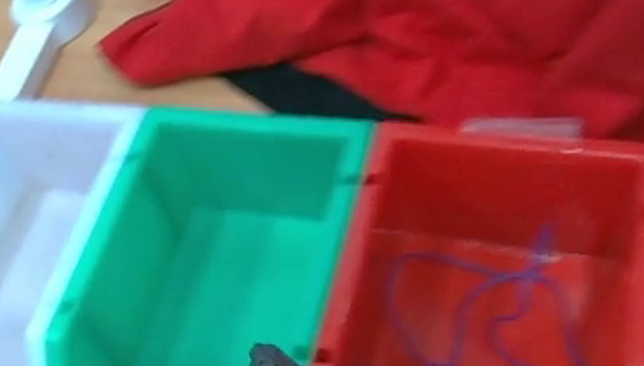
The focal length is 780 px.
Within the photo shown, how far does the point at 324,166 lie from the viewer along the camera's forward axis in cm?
40.7

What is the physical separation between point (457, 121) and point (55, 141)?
0.751ft

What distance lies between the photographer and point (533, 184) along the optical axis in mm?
385

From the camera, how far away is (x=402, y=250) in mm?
430

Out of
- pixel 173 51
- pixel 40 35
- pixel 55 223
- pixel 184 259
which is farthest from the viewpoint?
pixel 40 35

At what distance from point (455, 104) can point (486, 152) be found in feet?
0.354

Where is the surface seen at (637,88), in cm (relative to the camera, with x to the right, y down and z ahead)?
(13.2, -3.9, 38.5)

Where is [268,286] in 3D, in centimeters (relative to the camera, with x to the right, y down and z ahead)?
(-3.0, 5.7, 43.0)

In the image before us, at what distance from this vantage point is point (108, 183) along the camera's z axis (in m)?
0.389

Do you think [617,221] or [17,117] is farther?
[17,117]

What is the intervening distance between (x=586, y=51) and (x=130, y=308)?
24.1 cm

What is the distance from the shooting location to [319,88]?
504mm

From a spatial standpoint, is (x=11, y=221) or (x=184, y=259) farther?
(x=11, y=221)

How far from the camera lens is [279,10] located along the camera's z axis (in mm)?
502

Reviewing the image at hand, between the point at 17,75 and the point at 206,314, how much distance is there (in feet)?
0.802

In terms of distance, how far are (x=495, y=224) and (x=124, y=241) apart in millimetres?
184

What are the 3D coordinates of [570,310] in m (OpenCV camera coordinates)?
(0.114, 0.061, 0.402)

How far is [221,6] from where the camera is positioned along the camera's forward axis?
512 mm

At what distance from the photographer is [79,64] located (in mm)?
566

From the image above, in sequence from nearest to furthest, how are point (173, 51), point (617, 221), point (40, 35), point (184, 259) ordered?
1. point (617, 221)
2. point (184, 259)
3. point (173, 51)
4. point (40, 35)

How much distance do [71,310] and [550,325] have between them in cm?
22.5

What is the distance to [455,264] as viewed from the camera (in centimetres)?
42.3
